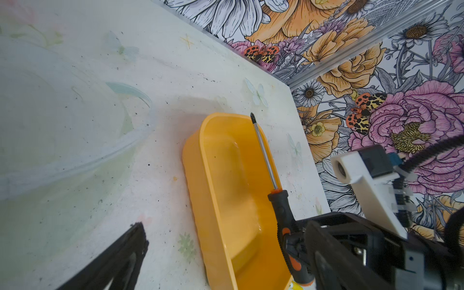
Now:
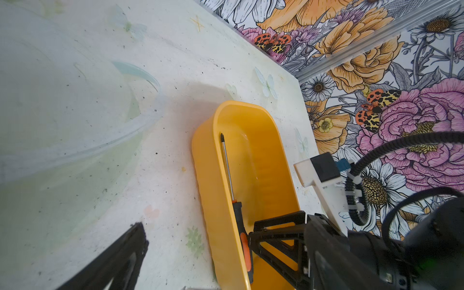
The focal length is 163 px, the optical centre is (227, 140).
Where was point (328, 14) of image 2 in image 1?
[312, 26]
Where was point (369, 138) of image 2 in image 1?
[360, 140]
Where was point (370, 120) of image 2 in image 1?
[359, 123]
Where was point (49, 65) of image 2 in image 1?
[49, 90]
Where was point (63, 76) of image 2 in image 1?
[62, 99]
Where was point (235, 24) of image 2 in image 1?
[224, 38]
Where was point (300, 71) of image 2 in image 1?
[291, 78]
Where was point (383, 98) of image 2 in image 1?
[371, 101]
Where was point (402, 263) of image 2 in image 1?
moved
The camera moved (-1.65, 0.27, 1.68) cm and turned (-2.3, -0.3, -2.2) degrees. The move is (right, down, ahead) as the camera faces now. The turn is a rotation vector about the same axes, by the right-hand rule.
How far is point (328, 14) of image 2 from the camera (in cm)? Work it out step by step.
In image 1: (312, 26)
Lens distortion: small, but non-square pixels can throw off triangulation
Estimated depth ≈ 49.7 cm
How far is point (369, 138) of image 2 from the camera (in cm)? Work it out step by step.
In image 1: (360, 140)
Lens distortion: small
With the camera's turn undone = (360, 140) rotated by (2.3, 0.3, 2.2) degrees = (361, 139)
Shift in x = 361 - 369 = -8 px, too small to triangulate
Estimated depth ≈ 65.7 cm
